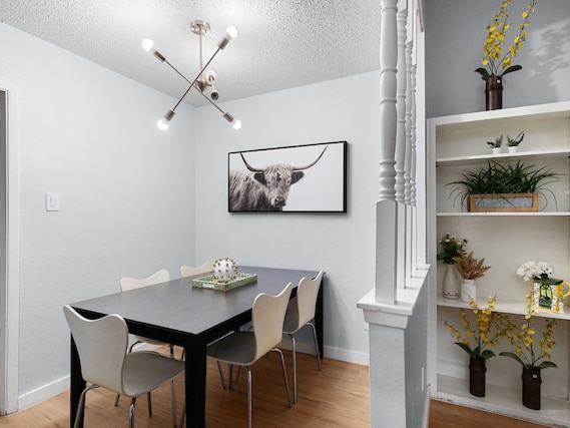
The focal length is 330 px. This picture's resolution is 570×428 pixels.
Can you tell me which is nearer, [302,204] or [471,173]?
[471,173]

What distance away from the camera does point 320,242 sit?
9.52ft

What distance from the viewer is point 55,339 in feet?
7.40

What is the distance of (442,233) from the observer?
2.38 metres

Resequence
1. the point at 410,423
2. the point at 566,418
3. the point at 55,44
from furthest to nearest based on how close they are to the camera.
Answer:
the point at 55,44 > the point at 566,418 > the point at 410,423

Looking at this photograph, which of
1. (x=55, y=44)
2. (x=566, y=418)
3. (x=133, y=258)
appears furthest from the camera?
(x=133, y=258)

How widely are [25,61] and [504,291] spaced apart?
345cm

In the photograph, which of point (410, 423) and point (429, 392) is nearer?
point (410, 423)

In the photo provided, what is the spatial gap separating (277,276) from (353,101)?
1.58m

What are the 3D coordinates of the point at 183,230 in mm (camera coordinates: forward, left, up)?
(3369, 1032, -163)

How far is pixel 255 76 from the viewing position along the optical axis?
2.77 m

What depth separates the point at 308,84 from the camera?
295 cm

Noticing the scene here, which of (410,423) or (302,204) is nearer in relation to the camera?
(410,423)

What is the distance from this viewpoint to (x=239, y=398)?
7.17 feet

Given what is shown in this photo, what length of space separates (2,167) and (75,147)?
1.58ft

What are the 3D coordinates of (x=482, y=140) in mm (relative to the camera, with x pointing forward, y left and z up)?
(2282, -1352, 501)

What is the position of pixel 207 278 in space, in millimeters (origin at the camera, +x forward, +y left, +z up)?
(2299, 537, -445)

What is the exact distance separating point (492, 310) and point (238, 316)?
1.55 meters

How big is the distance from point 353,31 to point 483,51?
0.96 meters

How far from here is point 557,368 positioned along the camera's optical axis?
2.08 meters

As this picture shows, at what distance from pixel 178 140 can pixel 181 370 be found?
230 cm

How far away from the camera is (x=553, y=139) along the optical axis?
2.11 meters

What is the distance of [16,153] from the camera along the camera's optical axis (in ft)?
6.67
